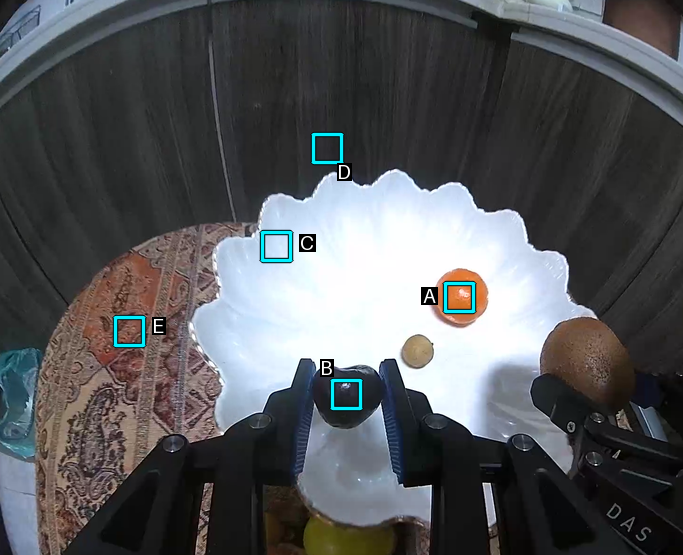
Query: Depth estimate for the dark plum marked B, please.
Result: 9.8 centimeters.
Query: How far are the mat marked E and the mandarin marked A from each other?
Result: 28.3 centimeters.
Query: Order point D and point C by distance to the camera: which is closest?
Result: Point C.
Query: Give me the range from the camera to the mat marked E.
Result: 20.7 centimeters.
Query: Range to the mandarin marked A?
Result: 20.9 centimeters.
